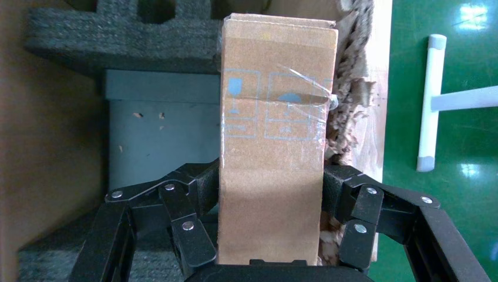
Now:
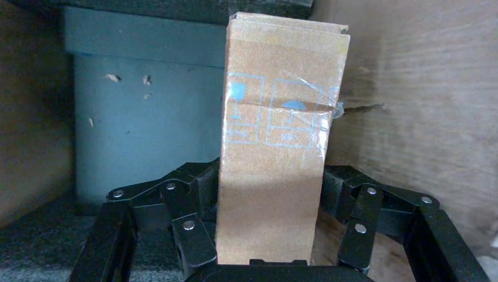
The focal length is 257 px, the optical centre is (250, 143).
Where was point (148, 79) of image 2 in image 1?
[163, 115]
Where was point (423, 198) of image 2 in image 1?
on the gripper
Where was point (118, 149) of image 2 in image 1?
[140, 168]
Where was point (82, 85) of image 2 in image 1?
[115, 122]
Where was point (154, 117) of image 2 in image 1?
[167, 142]
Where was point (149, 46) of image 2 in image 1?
[163, 91]
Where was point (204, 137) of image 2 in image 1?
[205, 156]
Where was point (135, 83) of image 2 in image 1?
[153, 118]
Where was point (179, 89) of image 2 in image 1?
[186, 121]
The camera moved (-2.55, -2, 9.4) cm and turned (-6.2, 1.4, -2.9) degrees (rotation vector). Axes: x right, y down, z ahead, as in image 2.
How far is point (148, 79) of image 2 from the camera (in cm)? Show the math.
Match in image 1: (163, 115)
Lens distortion: small
With the camera's turn undone = (163, 115) rotated by (6.2, -1.4, 2.9) degrees = (157, 81)
Disparity in x = 157 - 148 = 9 px, too small to triangulate
Depth by eye: about 28.3 cm
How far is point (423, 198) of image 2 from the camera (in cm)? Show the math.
Match in image 1: it moves with the camera, so can't triangulate
Depth by eye: about 10.6 cm
